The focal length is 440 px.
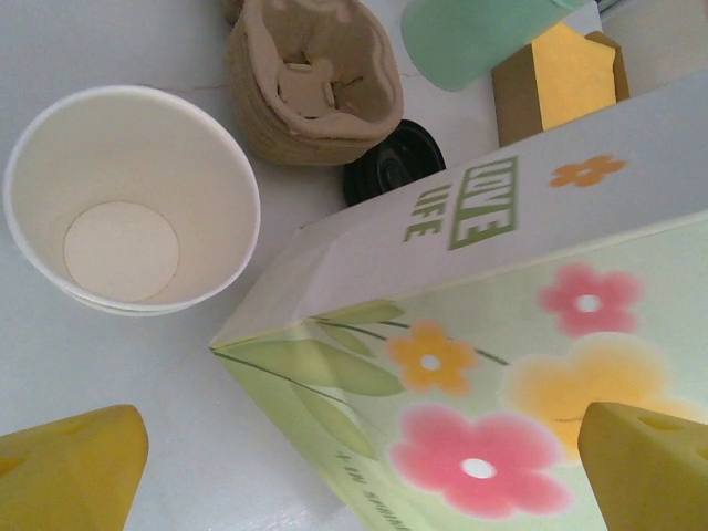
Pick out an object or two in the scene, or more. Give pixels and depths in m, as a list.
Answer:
- lidless cup [133,199]: 0.255 m
- loose black lid [393,163]: 0.362 m

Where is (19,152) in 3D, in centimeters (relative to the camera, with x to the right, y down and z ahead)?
(-11.2, -3.8, 14.3)

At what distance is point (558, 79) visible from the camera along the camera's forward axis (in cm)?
51.5

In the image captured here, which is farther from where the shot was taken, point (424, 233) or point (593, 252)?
point (424, 233)

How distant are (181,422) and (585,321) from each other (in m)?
0.244

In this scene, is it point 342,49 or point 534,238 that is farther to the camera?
point 342,49

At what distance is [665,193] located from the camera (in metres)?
0.109

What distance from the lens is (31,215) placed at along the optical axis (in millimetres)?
165

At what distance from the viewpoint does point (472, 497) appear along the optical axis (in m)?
0.178

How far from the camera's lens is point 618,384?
0.127 metres

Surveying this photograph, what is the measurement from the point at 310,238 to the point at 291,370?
8.1cm

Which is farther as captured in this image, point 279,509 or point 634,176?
point 279,509

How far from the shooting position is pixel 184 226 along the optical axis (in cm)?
25.5

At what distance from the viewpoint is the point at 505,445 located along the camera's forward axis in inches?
6.08

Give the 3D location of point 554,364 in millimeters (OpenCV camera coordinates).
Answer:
(61, 30, 131)

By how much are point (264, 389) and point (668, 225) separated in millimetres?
164

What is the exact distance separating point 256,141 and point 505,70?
34.9 cm

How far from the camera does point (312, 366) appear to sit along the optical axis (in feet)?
0.568
